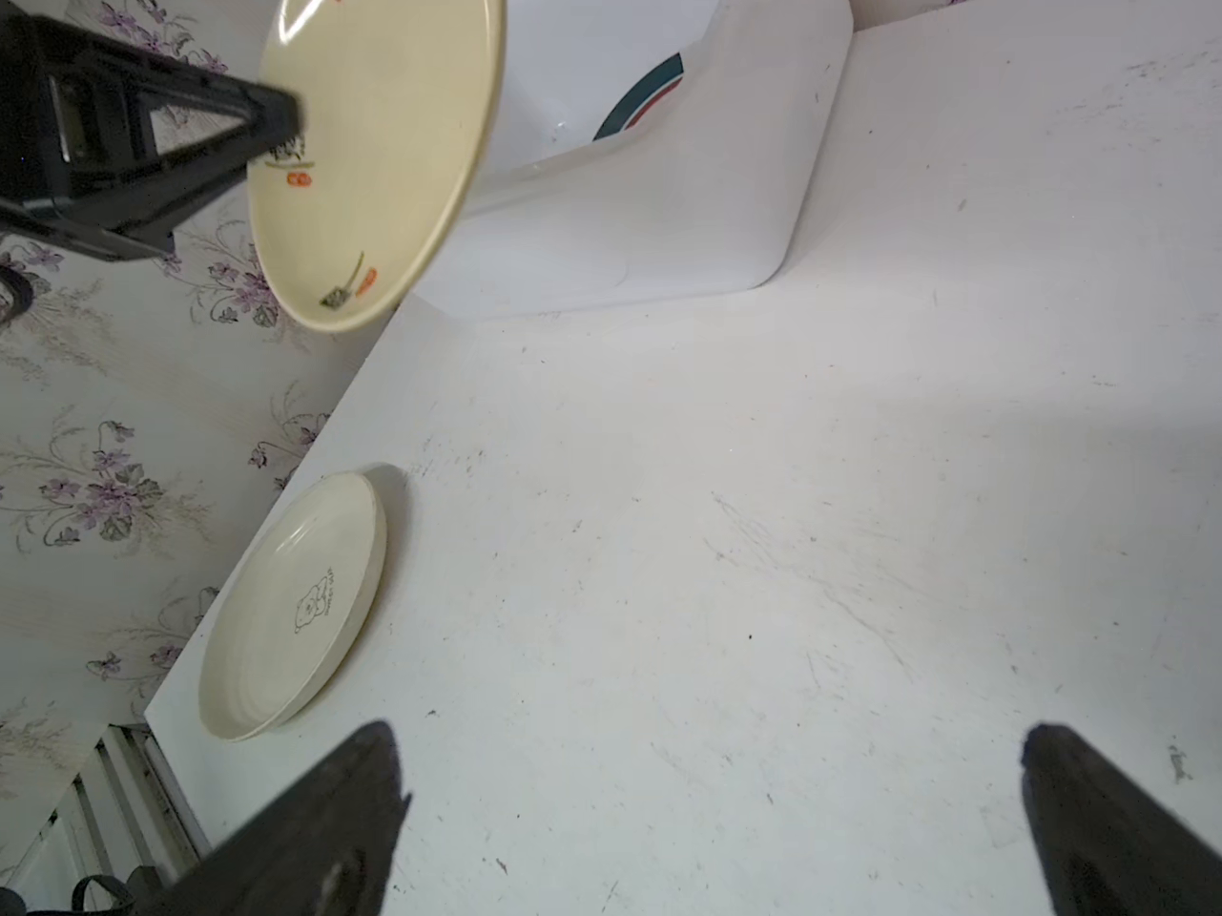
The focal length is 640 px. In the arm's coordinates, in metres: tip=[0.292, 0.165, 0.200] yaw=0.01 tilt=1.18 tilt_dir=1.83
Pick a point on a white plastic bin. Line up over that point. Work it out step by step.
White plastic bin: at (646, 214)
Going straight down, the gripper lands at: (983, 853)
Gap right in the image ~ -0.099 m
Gap up in the image ~ 0.290 m
Image right, in the arm's axes = (cos(yaw), sin(yaw)) = (cos(0.01), sin(0.01)) = (1.000, 0.010)
Image up, in the arm's axes = (-sin(yaw), cos(yaw)) = (-0.010, 1.000)
Move = gap right * image right + gap up * image up = -0.099 * (1.000, 0.010) + 0.290 * (-0.010, 1.000) = (-0.102, 0.289) m
Goal = tip + move = (0.292, 0.165) + (-0.102, 0.289) = (0.190, 0.454) m
Distance to move = sqrt((-0.102)**2 + 0.289**2) = 0.306 m
Lined up before moving (within 0.02 m)? 0.306 >= 0.02, so no
